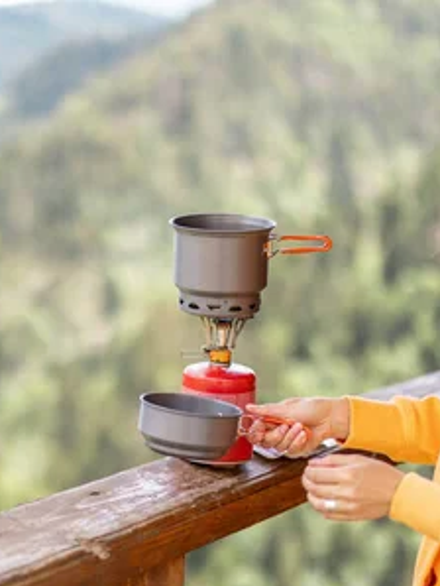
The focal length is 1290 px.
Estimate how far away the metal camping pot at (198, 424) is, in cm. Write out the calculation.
Opposite edges: (138, 426), (243, 437)
True size ≈ 10.6 cm
Size in the image = √((243 − 138)² + (437 − 426)²) = 106 px
Distance from the camera = focal length × true size ÷ size in the image = 1290 × 10.6 ÷ 106 = 129.0 cm
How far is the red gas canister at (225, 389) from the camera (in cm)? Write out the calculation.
Opposite edges: (214, 362), (214, 465)
True size ≈ 10.8 cm
Size in the image = 465 − 362 = 103 px
Distance from the camera = focal length × true size ÷ size in the image = 1290 × 10.8 ÷ 103 = 135.3 cm
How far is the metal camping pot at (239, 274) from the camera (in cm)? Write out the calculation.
Opposite edges: (173, 245), (332, 245)
True size ≈ 16.1 cm
Size in the image = 332 − 173 = 159 px
Distance from the camera = focal length × true size ÷ size in the image = 1290 × 16.1 ÷ 159 = 130.6 cm
